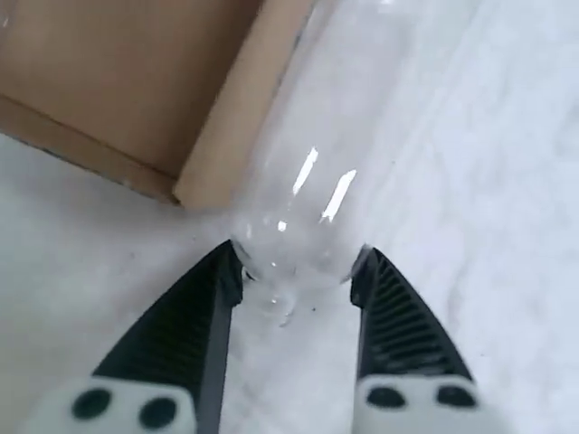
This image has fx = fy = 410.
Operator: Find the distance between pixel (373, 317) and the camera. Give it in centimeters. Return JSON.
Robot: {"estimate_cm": 9.9}
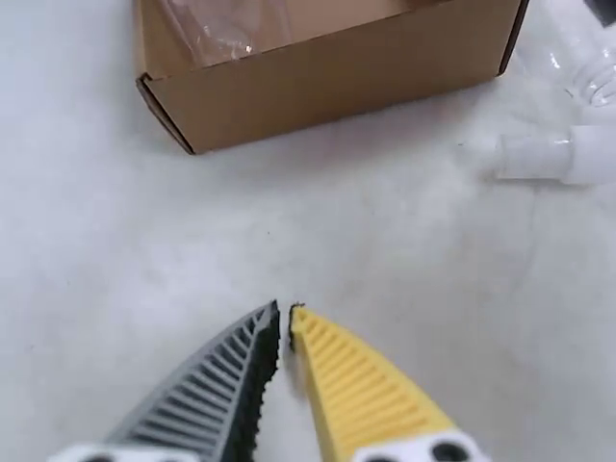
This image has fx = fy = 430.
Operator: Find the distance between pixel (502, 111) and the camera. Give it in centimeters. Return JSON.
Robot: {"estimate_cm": 20.1}
